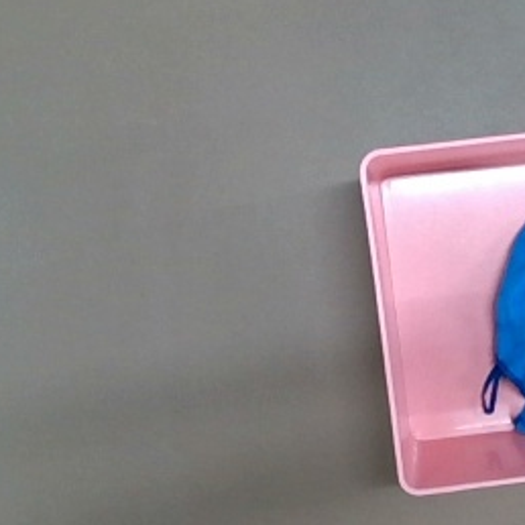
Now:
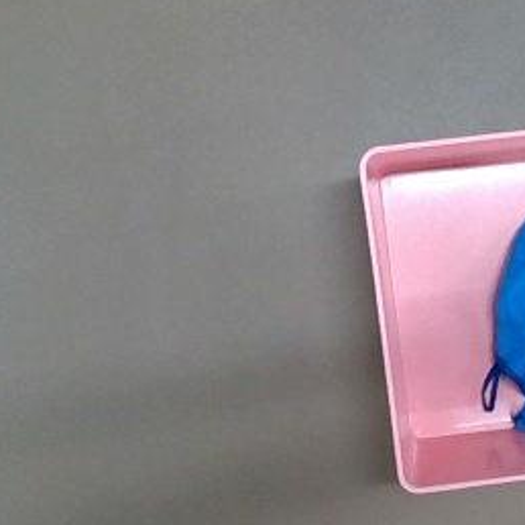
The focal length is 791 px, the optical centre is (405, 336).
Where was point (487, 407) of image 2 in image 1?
[487, 410]
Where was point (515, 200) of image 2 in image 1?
[515, 203]
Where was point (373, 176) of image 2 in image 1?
[373, 178]
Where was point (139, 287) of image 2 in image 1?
[140, 290]
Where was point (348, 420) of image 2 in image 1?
[349, 422]
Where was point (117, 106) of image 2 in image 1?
[118, 110]
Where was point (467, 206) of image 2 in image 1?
[467, 209]
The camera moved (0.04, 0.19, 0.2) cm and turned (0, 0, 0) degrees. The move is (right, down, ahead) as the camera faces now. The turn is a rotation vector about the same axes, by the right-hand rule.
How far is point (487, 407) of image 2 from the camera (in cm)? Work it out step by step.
Same point in image 1: (487, 410)
Lens distortion: small
Corrected for the turn = (487, 410) rotated by (0, 0, 0) degrees = (487, 410)
Disparity in y = 410 − 407 = 3 px, too small to triangulate
Estimated depth ≈ 64.4 cm
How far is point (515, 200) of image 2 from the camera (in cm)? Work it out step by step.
Same point in image 1: (515, 203)
Lens distortion: small
Corrected for the turn = (515, 203) rotated by (0, 0, 0) degrees = (515, 203)
Disparity in y = 203 − 200 = 3 px, too small to triangulate
Estimated depth ≈ 62.1 cm
